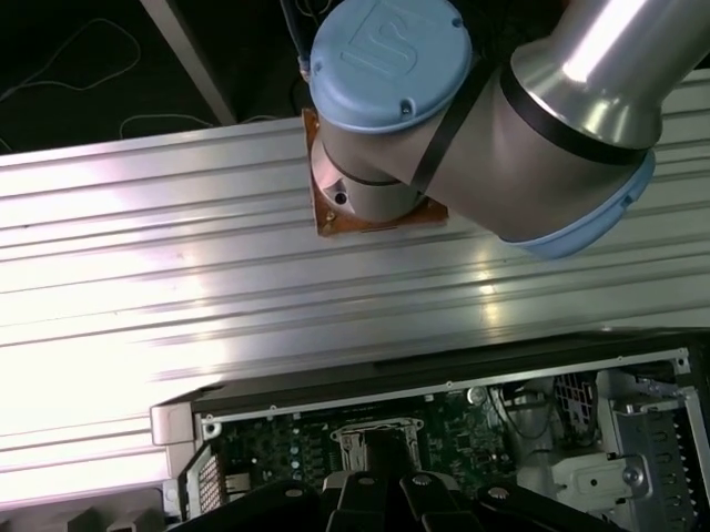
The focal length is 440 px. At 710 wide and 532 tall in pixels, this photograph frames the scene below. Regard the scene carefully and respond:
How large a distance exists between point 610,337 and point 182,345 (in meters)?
0.46

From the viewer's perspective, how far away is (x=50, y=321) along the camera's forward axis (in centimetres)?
52.6

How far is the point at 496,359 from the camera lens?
348 mm

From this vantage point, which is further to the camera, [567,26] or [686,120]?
[686,120]

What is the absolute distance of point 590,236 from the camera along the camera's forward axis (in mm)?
319

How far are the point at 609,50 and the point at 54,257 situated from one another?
1.960ft

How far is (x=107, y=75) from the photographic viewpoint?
1.49m

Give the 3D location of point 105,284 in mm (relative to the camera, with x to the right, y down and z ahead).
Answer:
(-301, 15, 531)

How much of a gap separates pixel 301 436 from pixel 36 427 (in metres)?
0.32

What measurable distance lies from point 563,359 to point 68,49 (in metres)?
1.84

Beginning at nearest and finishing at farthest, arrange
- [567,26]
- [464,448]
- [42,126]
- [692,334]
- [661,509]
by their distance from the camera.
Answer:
1. [567,26]
2. [692,334]
3. [661,509]
4. [464,448]
5. [42,126]

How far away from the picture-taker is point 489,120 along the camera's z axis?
0.967 feet

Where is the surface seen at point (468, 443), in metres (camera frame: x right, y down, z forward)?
(0.126, 0.188, 0.479)

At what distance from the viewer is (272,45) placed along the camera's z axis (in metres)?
1.51

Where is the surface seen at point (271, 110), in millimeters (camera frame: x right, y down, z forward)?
(-277, -545, 1474)

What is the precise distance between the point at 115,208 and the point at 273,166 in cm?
20.3

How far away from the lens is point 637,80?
23.7cm

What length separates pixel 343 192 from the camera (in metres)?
0.49

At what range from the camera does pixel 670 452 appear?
402 mm

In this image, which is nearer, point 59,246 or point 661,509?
point 661,509

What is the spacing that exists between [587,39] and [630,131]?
0.208 feet

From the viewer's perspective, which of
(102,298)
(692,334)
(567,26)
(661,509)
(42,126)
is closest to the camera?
(567,26)
